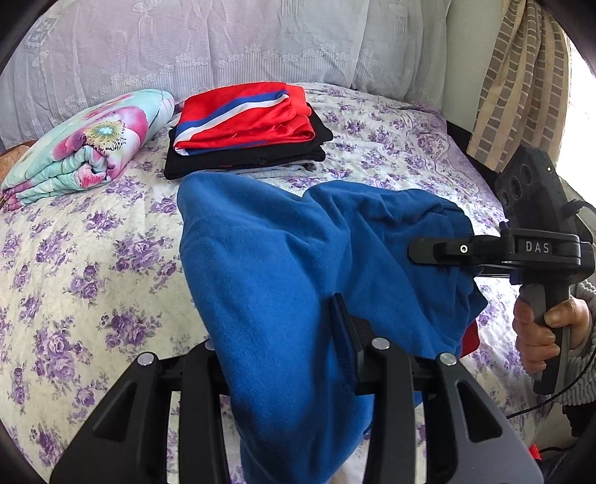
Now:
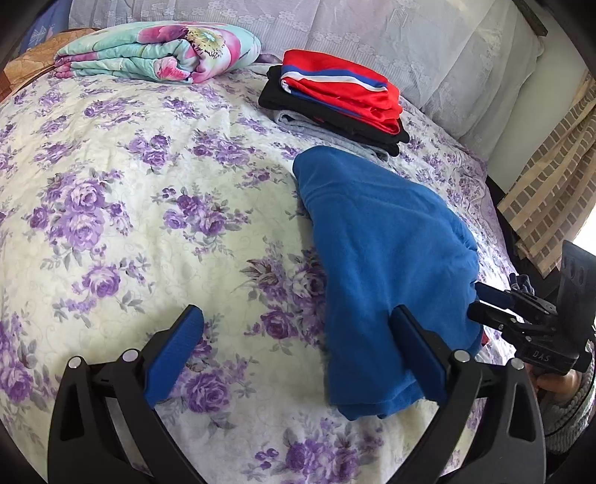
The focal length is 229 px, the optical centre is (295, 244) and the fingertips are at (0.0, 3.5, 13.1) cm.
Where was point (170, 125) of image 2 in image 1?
[95, 249]
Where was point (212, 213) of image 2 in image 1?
[136, 325]
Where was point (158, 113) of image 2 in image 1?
[83, 241]
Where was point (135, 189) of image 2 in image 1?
[85, 325]
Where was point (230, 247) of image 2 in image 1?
[151, 351]
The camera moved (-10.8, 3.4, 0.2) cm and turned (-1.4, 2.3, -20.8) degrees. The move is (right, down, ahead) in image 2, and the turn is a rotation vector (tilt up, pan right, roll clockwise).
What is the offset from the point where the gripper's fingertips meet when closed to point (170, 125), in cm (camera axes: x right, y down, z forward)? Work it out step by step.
Match in image 1: (95, 249)
Lens distortion: too large to triangulate
Depth by eye ≈ 18.4 cm
Right of the camera ≈ -12.7 cm
Down from the camera ≈ -12.1 cm
Offset = (right, down, depth) - fingertips = (-12.7, -12.1, 18.4) - (0.0, 3.5, 13.1) = (-12.7, -15.6, 5.3) cm
Between the fingers? no
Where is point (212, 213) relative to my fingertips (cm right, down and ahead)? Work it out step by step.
Match in image 1: (136, 325)
Lens distortion: too large to triangulate
Depth by eye ≈ 15.1 cm
Right of the camera ≈ -5.8 cm
Down from the camera ≈ -2.1 cm
Offset = (right, down, depth) - fingertips = (-5.8, -2.1, 15.1) - (0.0, 3.5, 13.1) = (-5.8, -5.6, 2.0) cm
Between the fingers? no
